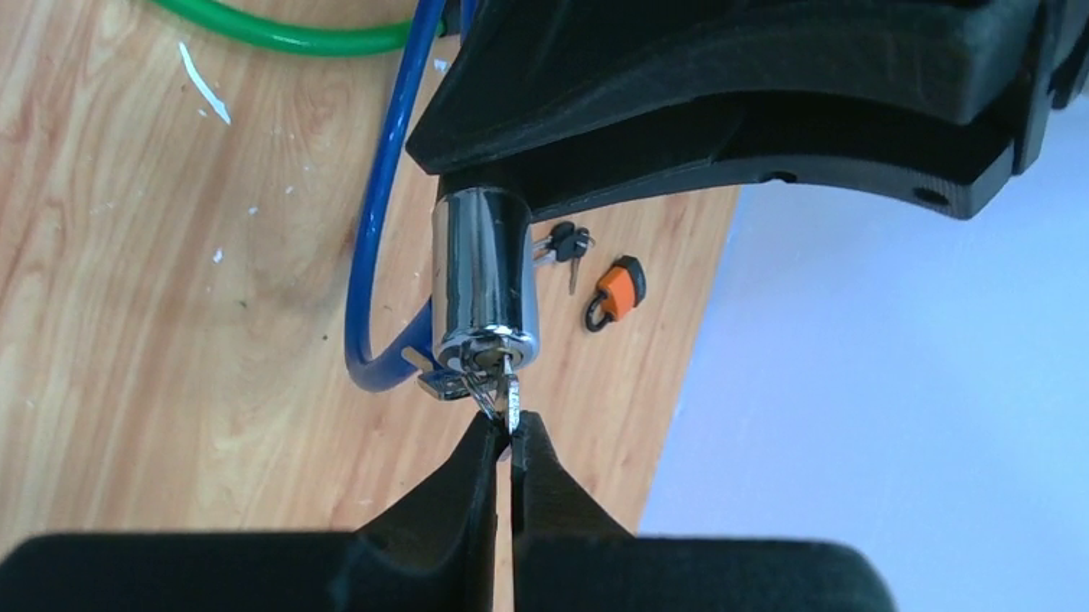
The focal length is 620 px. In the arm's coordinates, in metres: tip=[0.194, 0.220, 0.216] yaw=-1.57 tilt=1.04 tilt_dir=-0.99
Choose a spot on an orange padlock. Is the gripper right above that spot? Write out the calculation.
Orange padlock: pixel (620, 285)
Spot straight below the gripper: (134, 288)
Error right in the picture ≈ 0.358 m
Error up in the picture ≈ -0.075 m
Picture right, in the arm's axes = (cos(yaw), sin(yaw)) = (cos(-1.57), sin(-1.57)) = (0.001, -1.000)
Picture up, in the arm's axes = (-sin(yaw), cos(yaw)) = (1.000, 0.001)
Move = error right × picture right + error up × picture up = 0.358 × (0.001, -1.000) + (-0.075) × (1.000, 0.001) = (-0.075, -0.358) m
New position = tip + move = (0.194, 0.220) + (-0.075, -0.358) = (0.119, -0.138) m
Length of the move = √((-0.075)² + (-0.358)²) = 0.366 m
Lined up (within 0.02 m)? 0.366 ≥ 0.02, so no
